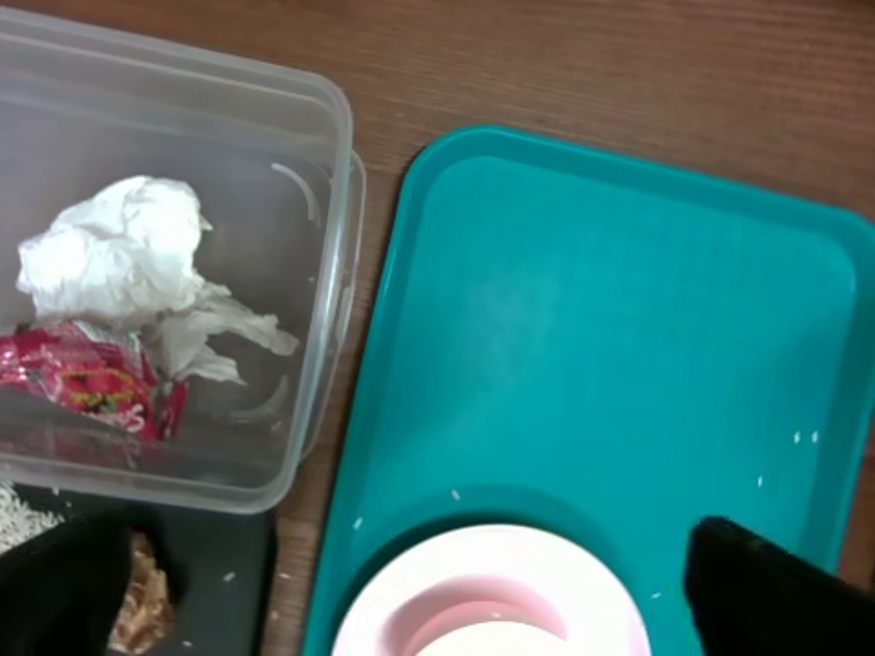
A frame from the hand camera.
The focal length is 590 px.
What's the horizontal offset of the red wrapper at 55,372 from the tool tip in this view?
Left: 17.5 centimeters.

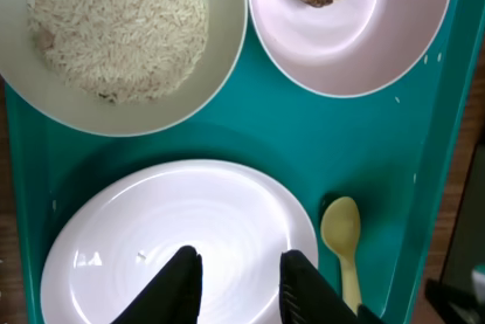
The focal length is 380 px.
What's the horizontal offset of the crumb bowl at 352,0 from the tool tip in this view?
Right: 7.1 centimeters.

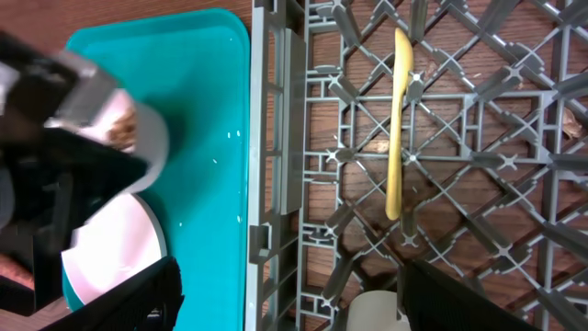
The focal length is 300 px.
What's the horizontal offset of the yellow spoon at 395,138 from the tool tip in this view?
Right: 8.5 centimeters.

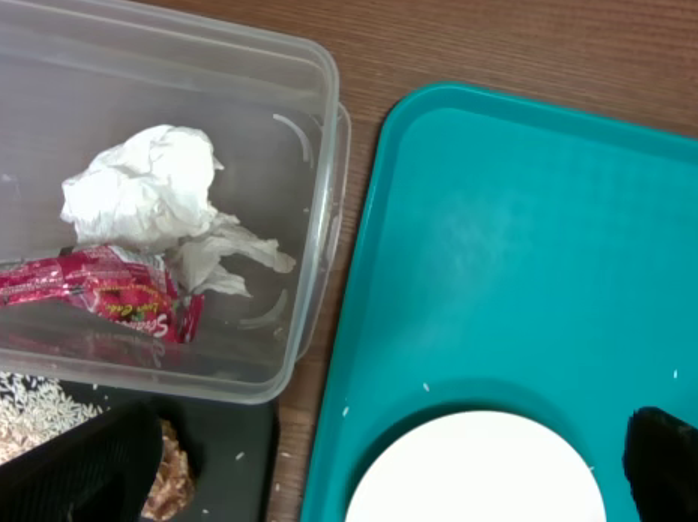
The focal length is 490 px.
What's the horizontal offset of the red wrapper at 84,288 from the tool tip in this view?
Left: 18.4 centimeters.

